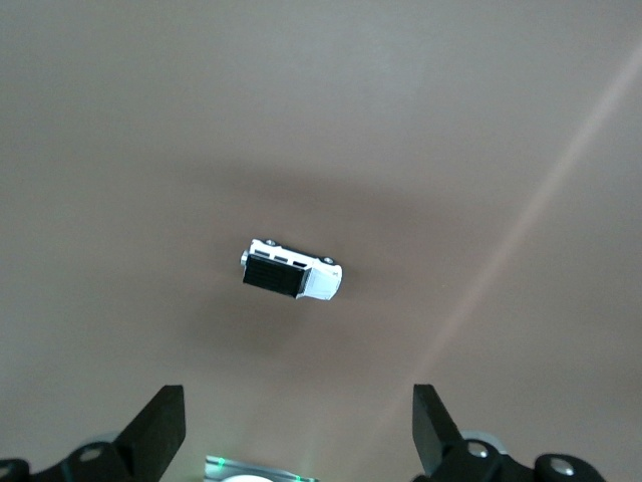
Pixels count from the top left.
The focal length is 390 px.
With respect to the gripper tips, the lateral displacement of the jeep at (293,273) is 2.9 cm to the left.
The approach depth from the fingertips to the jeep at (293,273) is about 32.6 cm.
